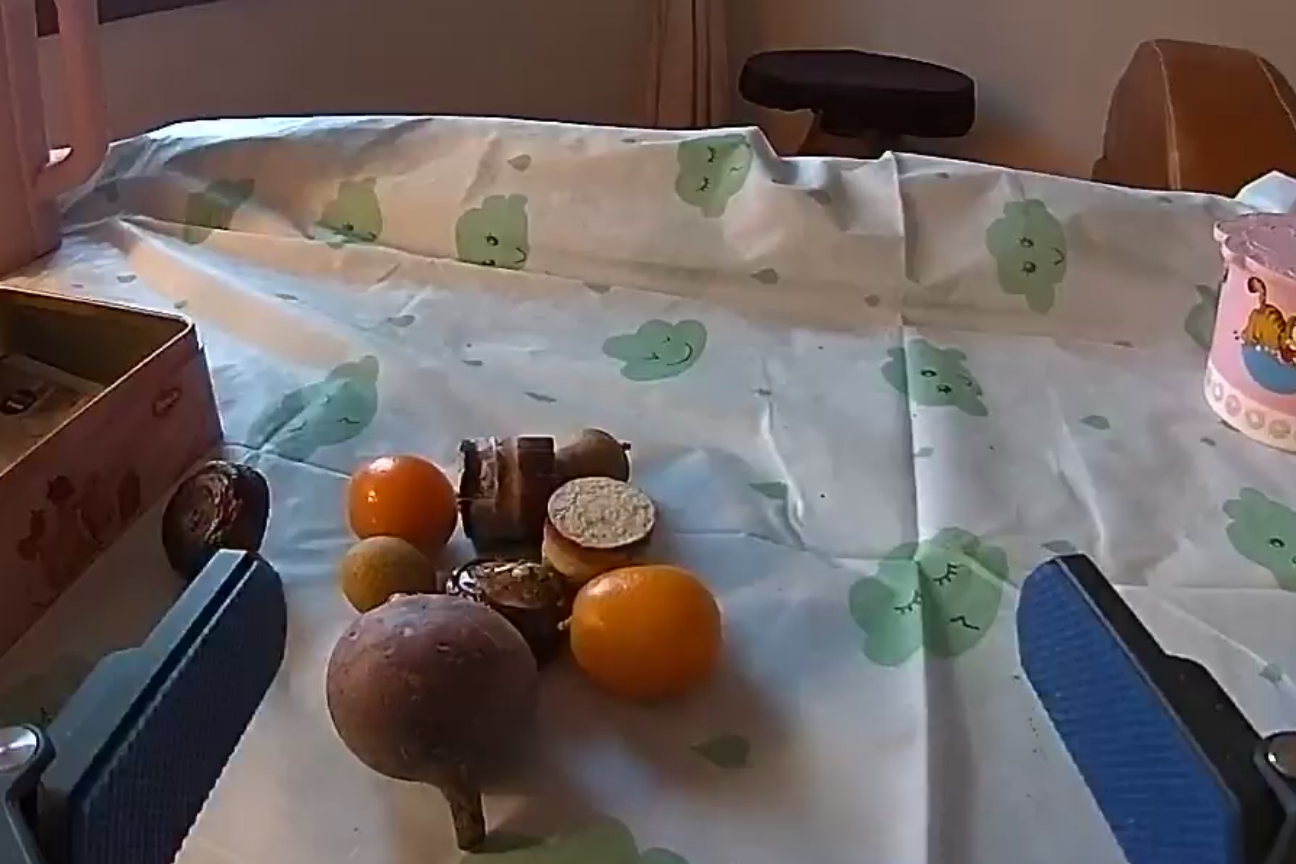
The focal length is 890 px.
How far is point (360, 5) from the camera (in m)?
1.591
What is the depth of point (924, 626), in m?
0.236
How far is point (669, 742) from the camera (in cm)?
20.5
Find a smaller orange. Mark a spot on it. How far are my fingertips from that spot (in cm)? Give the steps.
Where the fingertips would meet: at (654, 547), depth ~ 12.9 cm
Smaller orange: at (641, 628), depth ~ 21.2 cm
Forward = object depth - fingertip depth = 21.2 - 12.9 = 8.3 cm
Right of the fingertips ~ -0.3 cm
Down from the fingertips ~ 4.5 cm
Straight-line distance = sqrt(forward**2 + right**2 + down**2) = sqrt(8.3**2 + (-0.3)**2 + 4.5**2) = 9.4 cm
